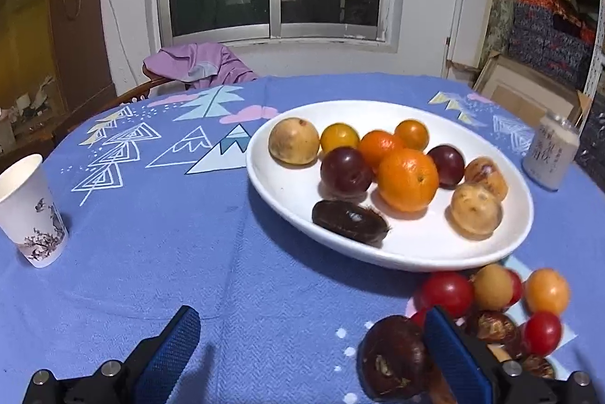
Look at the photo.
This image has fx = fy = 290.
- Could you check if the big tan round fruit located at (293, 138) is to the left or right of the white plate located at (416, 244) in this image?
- Left
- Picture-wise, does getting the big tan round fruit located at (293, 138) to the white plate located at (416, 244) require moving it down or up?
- Down
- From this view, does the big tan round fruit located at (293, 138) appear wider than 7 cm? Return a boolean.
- False
